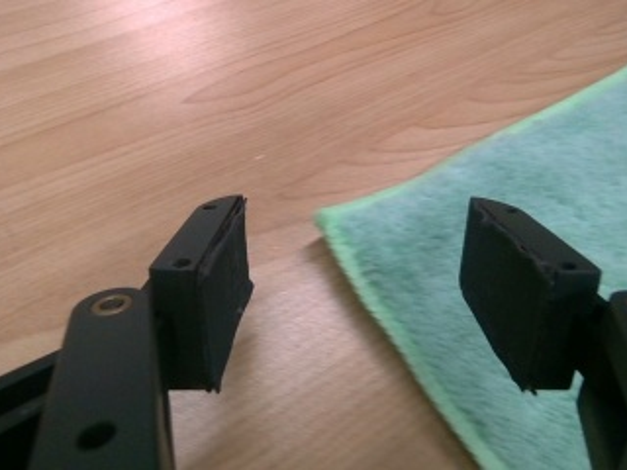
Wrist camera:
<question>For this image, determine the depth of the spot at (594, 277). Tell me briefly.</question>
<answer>The range from the camera to the spot at (594, 277) is 71 mm.</answer>
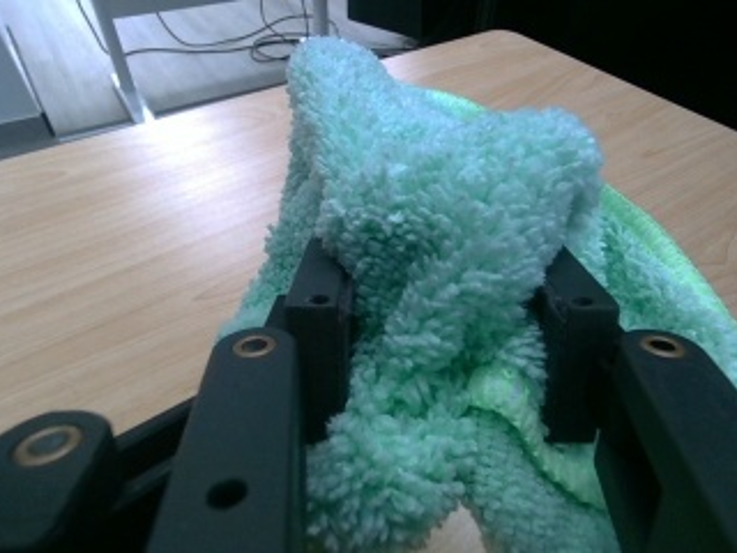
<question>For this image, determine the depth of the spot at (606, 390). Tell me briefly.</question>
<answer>The range from the camera to the spot at (606, 390) is 75 mm.</answer>
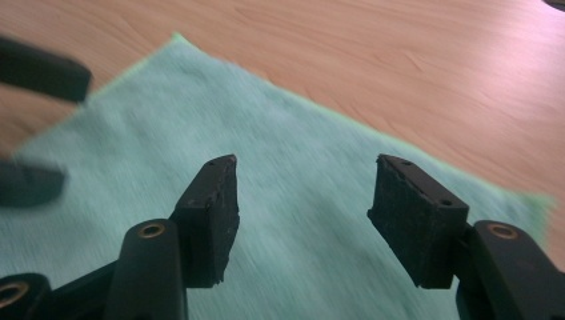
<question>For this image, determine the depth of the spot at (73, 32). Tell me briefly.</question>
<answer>The range from the camera to the spot at (73, 32) is 241 mm.</answer>
